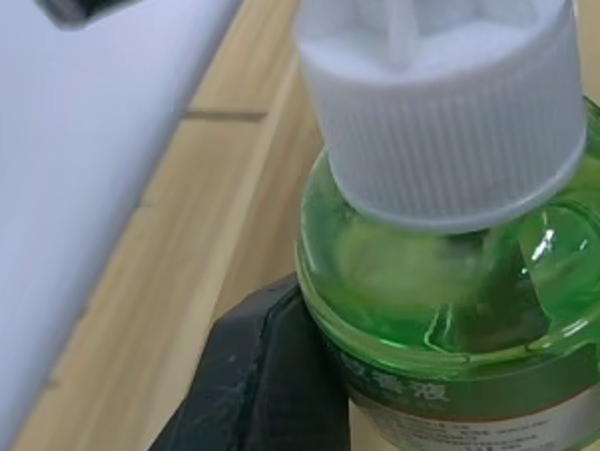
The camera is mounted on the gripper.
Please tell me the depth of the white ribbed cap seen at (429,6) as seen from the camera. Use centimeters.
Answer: Around 6.3 centimeters.
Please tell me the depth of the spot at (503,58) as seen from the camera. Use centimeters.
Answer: Around 6.2 centimeters.
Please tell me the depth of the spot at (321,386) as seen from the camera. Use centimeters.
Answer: Around 8.7 centimeters.
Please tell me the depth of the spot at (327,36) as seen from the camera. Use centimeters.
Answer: Around 6.8 centimeters.
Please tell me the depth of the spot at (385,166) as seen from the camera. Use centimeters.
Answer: Around 6.9 centimeters.
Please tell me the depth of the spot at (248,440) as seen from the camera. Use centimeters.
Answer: Around 6.8 centimeters.
